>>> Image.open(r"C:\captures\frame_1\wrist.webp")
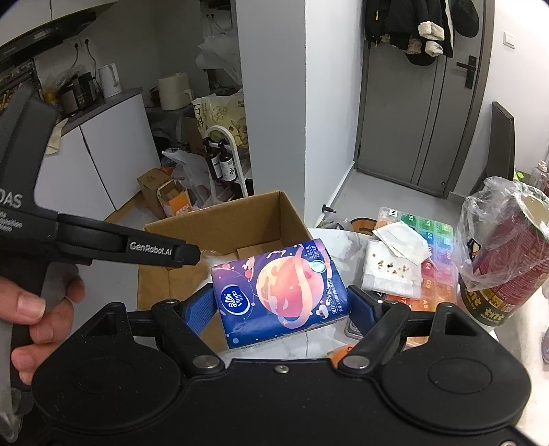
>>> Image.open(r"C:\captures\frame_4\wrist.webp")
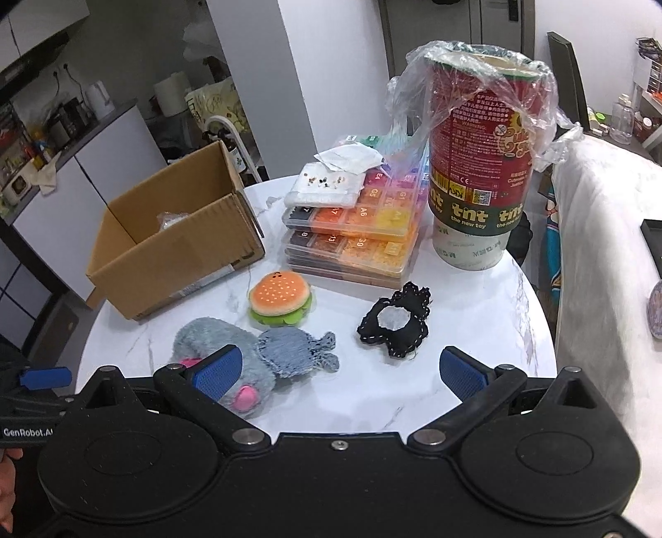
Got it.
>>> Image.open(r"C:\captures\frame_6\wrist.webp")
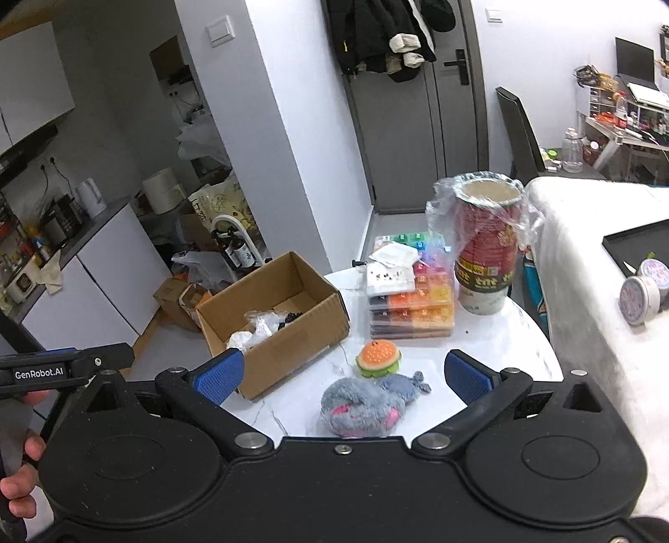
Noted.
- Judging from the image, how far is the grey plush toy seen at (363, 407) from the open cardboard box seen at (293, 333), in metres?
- 0.142 metres.
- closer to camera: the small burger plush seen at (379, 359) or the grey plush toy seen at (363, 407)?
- The grey plush toy.
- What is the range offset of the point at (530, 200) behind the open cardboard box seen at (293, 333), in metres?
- 0.752 metres.
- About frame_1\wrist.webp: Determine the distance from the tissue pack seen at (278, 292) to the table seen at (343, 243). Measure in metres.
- 0.303 metres.
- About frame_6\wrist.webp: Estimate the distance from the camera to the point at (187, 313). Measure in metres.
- 1.421 metres.
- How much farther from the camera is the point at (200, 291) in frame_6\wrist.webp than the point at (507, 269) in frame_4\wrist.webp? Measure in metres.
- 1.139 metres.
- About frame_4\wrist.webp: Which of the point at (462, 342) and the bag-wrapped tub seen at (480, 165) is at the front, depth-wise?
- The bag-wrapped tub seen at (480, 165).
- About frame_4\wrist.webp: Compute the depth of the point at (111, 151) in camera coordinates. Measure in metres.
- 1.231 metres.
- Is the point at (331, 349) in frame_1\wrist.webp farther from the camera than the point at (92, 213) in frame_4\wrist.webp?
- No.
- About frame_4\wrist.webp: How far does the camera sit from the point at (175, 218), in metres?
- 0.374 metres.
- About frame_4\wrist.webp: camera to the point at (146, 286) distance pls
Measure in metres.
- 0.291 metres.
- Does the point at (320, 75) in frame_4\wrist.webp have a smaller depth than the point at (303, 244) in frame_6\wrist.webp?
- Yes.
